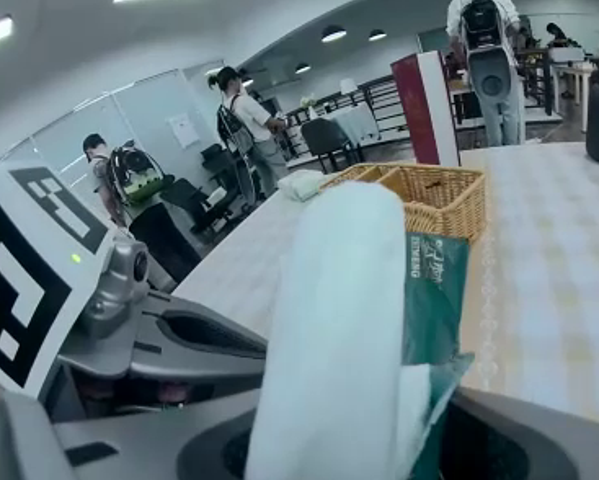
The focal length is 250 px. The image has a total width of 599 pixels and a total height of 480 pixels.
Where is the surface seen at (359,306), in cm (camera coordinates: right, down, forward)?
(1.7, 1.9, 6.9)

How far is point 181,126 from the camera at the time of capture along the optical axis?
3.489 m

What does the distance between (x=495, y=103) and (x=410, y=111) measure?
1.893 m

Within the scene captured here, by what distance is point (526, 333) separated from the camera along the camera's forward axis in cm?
16.2

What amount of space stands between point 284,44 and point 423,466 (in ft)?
18.385

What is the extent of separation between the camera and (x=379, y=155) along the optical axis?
3.276 metres

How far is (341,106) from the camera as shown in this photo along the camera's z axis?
3385 millimetres

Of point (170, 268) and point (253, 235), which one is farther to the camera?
point (170, 268)

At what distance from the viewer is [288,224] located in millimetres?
661

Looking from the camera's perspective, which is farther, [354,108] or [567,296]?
[354,108]

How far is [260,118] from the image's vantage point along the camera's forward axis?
2.131 m

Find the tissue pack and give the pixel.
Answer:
[346,328]

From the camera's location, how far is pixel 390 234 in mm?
84

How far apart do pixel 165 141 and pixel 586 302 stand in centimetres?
407.8

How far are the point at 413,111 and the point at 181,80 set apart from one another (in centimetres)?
417.2

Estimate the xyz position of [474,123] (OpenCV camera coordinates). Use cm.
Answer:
(226.4, -171.5, 268.8)

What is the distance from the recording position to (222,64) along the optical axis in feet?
13.037

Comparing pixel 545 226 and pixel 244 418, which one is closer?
pixel 244 418
